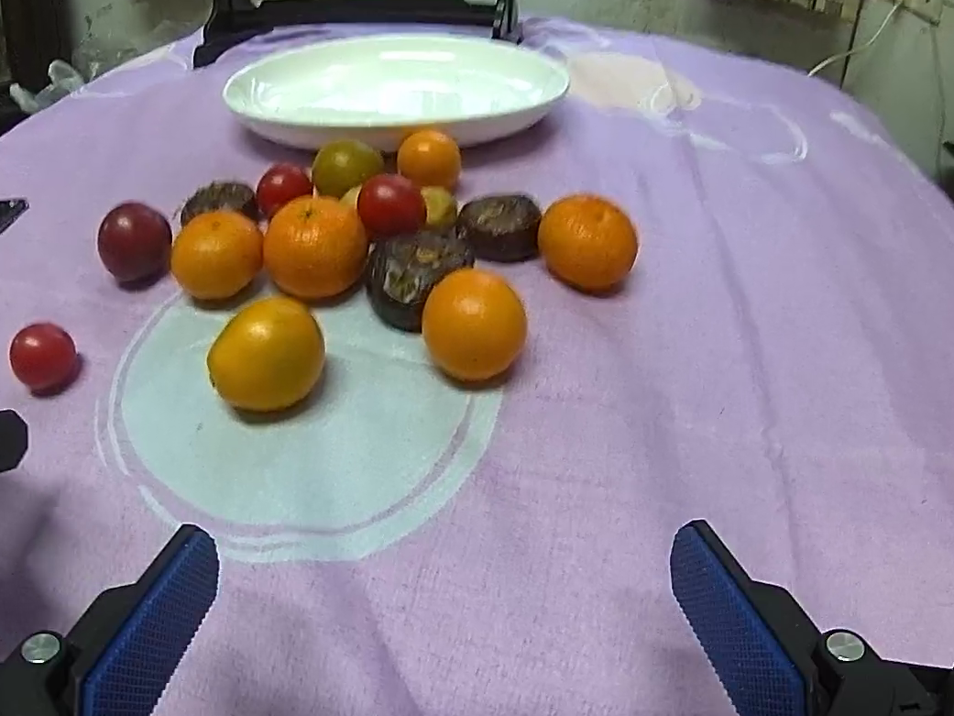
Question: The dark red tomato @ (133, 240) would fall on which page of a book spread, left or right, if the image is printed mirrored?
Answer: Right.

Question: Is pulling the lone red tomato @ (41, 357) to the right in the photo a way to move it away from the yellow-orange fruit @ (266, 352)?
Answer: No.

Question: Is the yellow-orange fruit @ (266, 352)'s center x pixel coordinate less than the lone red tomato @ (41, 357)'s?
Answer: No.

